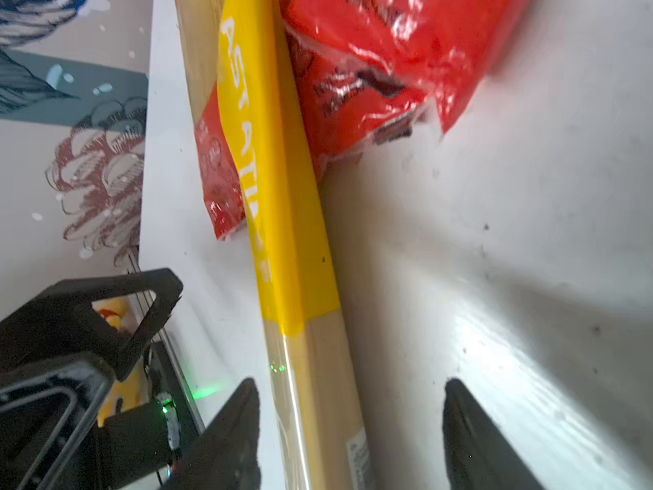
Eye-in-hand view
Compute the up-down displacement of the packet at <319, 402> from the gripper's pointing axis in the gripper frame. Report lengths in millimetres.
36 mm down in the tool frame.
What's the forward offset of the packet at <319, 402> from the fingertips along the tool axis, in millimetres?
About 23 mm.
How far must the arm move sideways so the gripper is aligned with the packet at <319, 402>, in millimetres?
About 11 mm to the left, I think.
